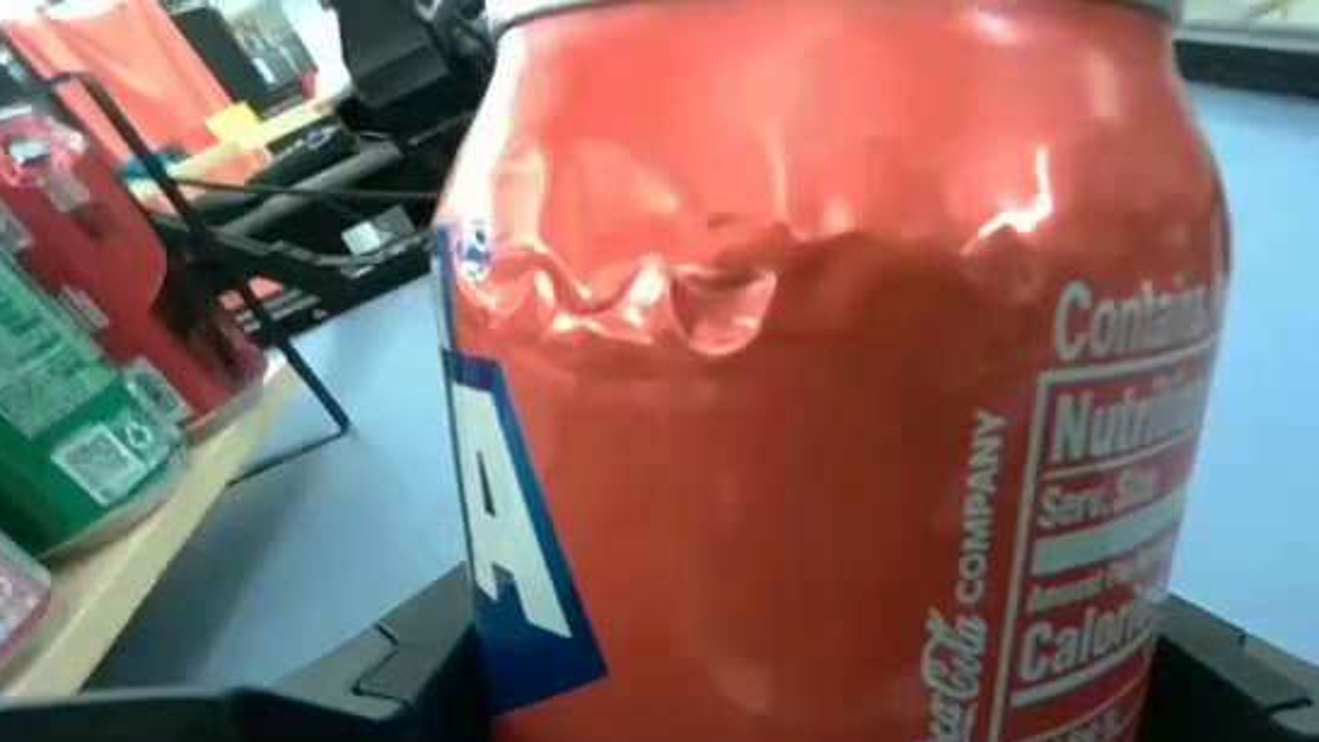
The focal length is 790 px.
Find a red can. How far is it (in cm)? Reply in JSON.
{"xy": [834, 240], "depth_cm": 5.2}
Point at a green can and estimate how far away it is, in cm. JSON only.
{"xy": [61, 458], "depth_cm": 24.1}
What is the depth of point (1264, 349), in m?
0.194
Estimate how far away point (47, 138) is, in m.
0.271
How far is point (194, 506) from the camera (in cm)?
28.2
